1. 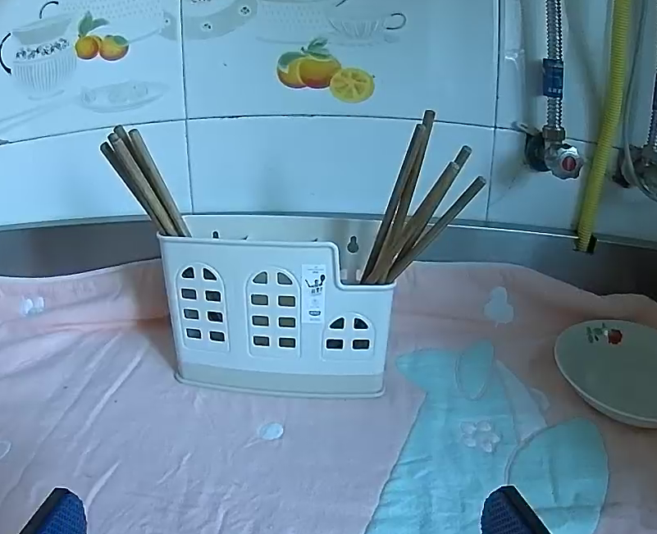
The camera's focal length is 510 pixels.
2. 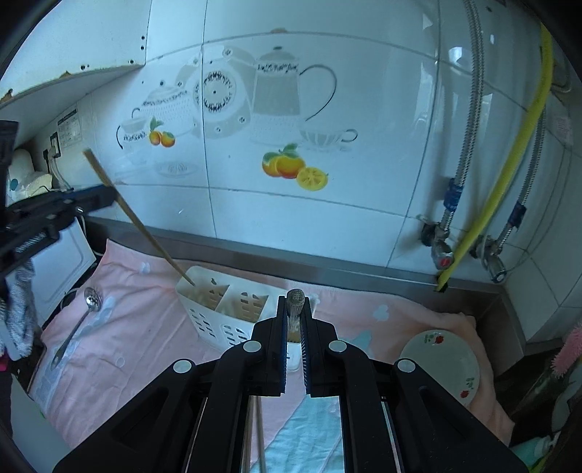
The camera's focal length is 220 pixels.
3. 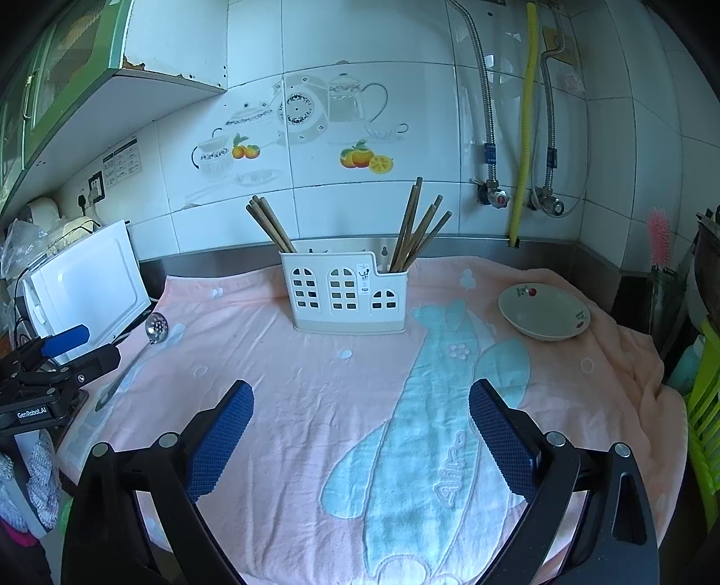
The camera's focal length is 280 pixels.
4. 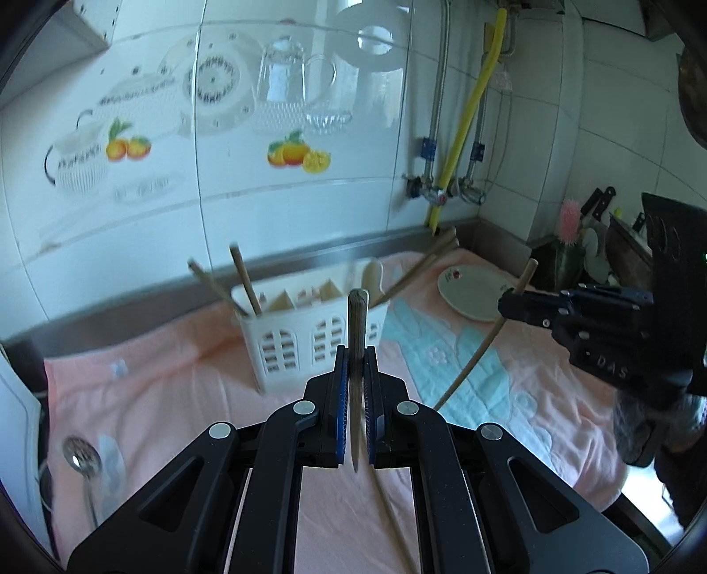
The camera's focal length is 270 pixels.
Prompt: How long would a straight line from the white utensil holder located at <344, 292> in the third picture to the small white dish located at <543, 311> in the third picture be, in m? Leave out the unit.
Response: 0.375

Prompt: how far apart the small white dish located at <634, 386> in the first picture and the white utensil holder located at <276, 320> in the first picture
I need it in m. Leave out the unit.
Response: 0.361

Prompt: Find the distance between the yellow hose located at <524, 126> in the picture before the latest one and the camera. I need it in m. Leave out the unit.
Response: 0.356

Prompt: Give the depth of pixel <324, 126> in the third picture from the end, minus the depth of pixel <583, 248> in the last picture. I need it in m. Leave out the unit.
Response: -0.213

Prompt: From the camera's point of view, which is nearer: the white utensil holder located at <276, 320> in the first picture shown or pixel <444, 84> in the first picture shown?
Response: white utensil holder located at <276, 320> in the first picture shown

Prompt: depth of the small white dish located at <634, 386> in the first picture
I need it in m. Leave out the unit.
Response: 0.433

